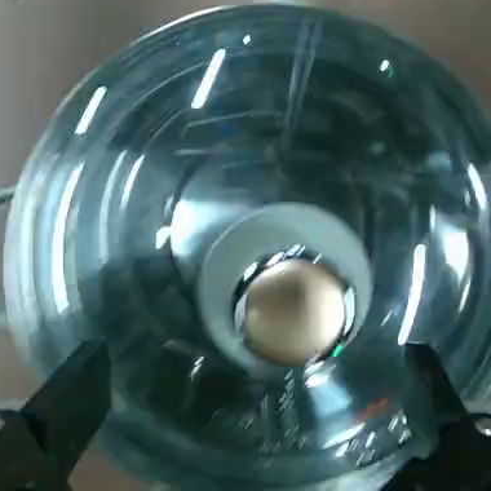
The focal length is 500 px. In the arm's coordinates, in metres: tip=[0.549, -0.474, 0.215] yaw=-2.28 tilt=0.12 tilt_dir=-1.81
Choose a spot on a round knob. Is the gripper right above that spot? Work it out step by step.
Round knob: at (291, 308)
Going straight down, the gripper lands at: (257, 325)
Error right in the picture ≈ 0.012 m
Error up in the picture ≈ 0.005 m
Picture right, in the arm's axes = (cos(yaw), sin(yaw)) = (cos(-2.28), sin(-2.28)) = (-0.651, -0.759)
Picture up, in the arm's axes = (-sin(yaw), cos(yaw)) = (0.759, -0.651)
Move = error right × picture right + error up × picture up = 0.012 × (-0.651, -0.759) + 0.005 × (0.759, -0.651) = (-0.004, -0.012) m
Goal = tip + move = (0.549, -0.474) + (-0.004, -0.012) = (0.545, -0.486) m
Distance to move = √((-0.004)² + (-0.012)²) = 0.013 m
Lined up (within 0.02 m)? 0.013 < 0.02, so yes
